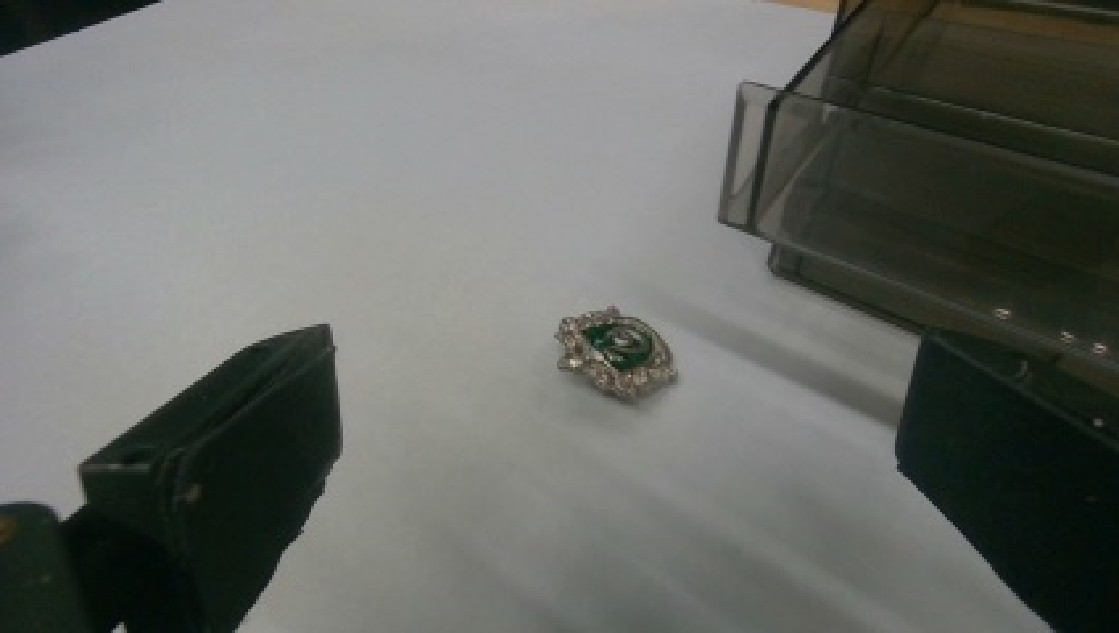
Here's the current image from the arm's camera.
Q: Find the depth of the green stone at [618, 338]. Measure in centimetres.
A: 17.8
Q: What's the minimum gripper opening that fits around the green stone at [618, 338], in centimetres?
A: 1.8
